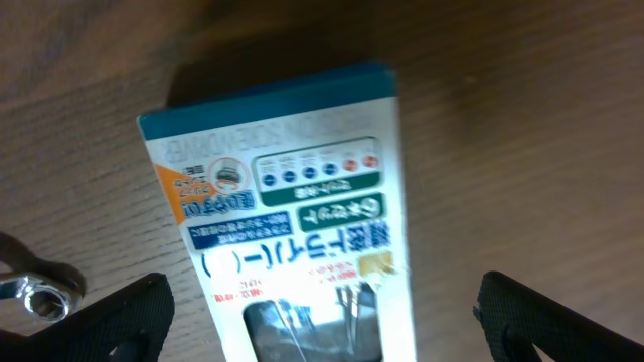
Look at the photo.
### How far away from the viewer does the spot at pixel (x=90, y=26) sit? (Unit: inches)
About 4.1 in

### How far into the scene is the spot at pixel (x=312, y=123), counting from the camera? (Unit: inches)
About 3.7 in

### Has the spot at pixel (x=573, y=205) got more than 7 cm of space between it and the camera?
Yes

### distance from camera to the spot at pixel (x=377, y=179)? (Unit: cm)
About 10.1 cm

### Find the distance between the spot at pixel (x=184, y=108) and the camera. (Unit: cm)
About 9.3 cm

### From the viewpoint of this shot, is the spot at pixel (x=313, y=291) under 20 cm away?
Yes

